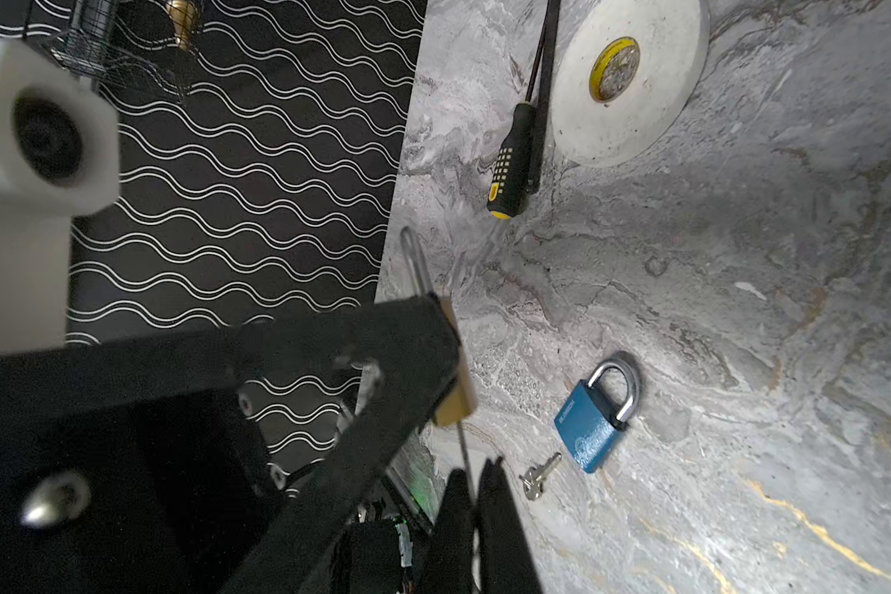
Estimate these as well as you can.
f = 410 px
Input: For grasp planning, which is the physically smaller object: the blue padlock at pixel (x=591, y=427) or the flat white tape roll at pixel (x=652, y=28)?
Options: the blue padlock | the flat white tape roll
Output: the blue padlock
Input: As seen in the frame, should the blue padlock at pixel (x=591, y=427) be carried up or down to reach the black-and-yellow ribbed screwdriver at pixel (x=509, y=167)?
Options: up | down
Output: up
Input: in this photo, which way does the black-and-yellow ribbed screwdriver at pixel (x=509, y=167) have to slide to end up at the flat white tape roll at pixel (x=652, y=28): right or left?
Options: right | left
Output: right
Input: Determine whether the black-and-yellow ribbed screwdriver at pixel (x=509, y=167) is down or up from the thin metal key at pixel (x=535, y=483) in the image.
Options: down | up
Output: up
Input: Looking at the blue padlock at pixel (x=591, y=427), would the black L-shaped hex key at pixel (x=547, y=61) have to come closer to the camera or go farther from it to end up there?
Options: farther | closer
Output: closer
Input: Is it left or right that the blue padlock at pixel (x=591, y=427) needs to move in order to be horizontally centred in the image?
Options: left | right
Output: left
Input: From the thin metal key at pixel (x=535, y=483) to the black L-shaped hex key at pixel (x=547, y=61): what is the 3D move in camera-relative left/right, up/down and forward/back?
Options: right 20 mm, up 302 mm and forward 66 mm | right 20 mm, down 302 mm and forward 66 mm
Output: right 20 mm, up 302 mm and forward 66 mm
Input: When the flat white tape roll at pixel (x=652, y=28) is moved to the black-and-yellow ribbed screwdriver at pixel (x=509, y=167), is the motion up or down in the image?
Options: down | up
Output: down
